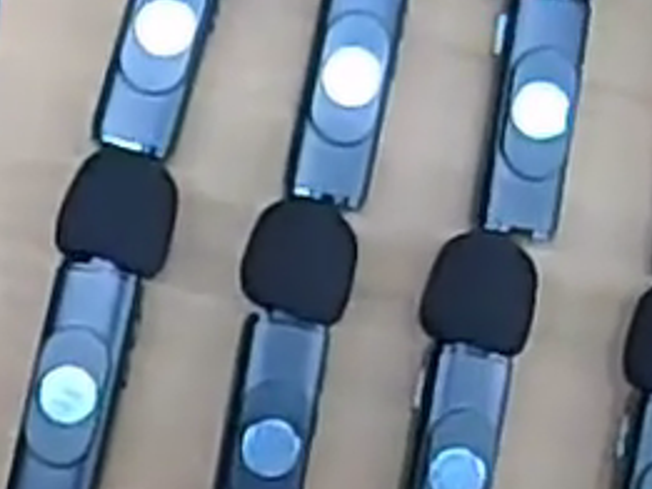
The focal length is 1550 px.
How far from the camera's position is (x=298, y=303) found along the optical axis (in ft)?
0.90

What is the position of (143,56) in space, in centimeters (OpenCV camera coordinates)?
(-3.2, -3.3, 27.0)

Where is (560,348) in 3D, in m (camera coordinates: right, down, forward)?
(0.044, 0.020, 0.293)

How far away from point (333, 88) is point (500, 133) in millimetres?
32

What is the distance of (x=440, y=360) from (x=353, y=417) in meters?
0.02

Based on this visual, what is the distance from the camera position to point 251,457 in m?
0.27

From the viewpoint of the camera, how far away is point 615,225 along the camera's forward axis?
0.30 m

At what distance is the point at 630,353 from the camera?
288mm

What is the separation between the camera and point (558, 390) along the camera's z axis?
29.2cm

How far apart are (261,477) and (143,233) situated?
1.86 inches

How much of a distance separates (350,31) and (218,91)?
27mm

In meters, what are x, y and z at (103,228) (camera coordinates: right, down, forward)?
(-0.039, -0.003, 0.269)

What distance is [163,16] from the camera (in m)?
0.27

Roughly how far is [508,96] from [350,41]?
1.20 inches

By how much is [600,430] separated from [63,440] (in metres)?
0.10

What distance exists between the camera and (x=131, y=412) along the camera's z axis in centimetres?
28.0

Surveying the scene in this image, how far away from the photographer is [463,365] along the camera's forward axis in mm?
277

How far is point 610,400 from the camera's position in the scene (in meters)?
0.29
